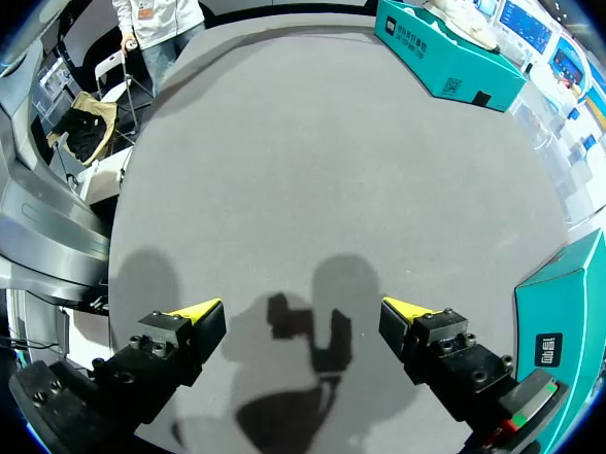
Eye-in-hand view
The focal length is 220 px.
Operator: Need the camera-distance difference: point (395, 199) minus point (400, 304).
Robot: Point (395, 199) is 0.168 meters farther back.
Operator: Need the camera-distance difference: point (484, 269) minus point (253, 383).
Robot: Point (484, 269) is 0.032 meters farther back.
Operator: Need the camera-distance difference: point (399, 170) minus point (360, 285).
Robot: Point (399, 170) is 0.049 meters farther back.
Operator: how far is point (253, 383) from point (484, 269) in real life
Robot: approx 0.330 meters
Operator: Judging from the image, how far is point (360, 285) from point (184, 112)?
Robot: The distance is about 0.418 meters.
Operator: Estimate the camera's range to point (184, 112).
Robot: That's 0.334 meters.
